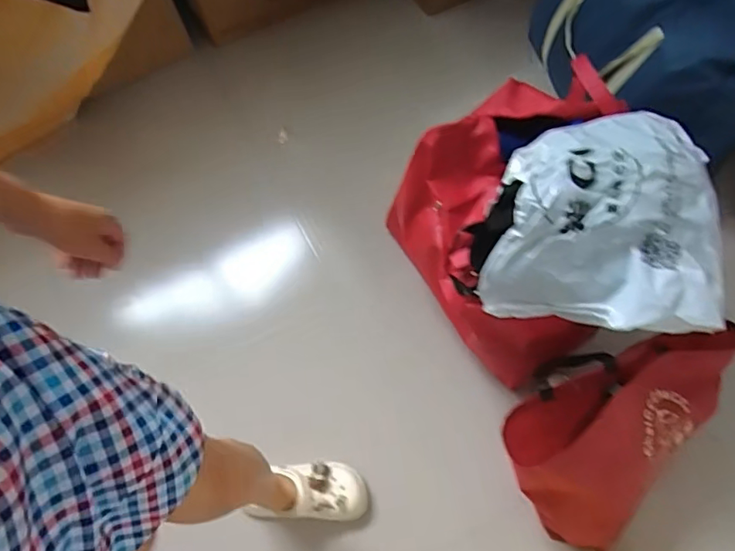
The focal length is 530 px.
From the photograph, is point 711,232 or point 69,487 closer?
point 69,487

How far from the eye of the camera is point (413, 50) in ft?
5.293

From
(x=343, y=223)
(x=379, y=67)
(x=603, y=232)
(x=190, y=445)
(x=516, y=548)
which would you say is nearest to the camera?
(x=190, y=445)

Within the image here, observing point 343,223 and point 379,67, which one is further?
point 343,223

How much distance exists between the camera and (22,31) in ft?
3.399

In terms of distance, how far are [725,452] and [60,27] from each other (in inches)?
66.53

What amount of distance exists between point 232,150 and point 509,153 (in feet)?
3.678

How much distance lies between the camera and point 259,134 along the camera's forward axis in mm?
1760

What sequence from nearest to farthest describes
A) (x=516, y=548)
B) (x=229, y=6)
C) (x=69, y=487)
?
(x=69, y=487)
(x=516, y=548)
(x=229, y=6)

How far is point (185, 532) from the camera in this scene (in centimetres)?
113.7

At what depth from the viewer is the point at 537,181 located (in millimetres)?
763

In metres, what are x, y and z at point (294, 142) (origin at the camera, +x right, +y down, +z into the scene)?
(-0.241, -0.446, 1.788)

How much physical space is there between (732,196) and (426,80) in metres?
0.949

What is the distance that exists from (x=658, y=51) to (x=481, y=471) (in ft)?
3.049

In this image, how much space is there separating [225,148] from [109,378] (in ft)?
4.547

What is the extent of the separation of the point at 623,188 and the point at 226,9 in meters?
1.082

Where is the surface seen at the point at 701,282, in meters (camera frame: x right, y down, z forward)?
(0.490, 0.009, 0.751)

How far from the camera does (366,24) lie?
5.036 ft

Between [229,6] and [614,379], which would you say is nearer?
[614,379]

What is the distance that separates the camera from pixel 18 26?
3.386 ft

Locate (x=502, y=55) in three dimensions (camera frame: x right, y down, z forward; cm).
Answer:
(42.1, -68.1, 162.5)

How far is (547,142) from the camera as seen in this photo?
0.904 m

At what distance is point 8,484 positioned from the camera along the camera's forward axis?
403 mm
